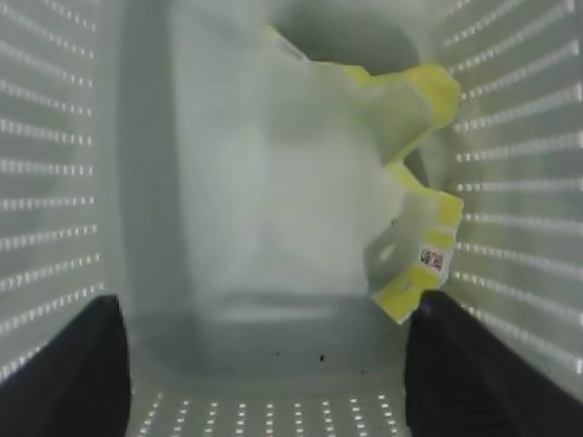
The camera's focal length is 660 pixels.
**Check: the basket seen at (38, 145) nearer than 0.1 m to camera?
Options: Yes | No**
No

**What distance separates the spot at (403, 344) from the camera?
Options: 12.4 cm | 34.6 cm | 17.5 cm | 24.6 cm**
24.6 cm

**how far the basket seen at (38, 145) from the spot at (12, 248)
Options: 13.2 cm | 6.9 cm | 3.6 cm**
3.6 cm

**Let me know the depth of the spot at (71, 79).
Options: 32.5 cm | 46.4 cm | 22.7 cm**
22.7 cm

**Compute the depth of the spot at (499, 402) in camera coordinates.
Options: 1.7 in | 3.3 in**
3.3 in

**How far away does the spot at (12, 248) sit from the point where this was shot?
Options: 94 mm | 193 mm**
193 mm

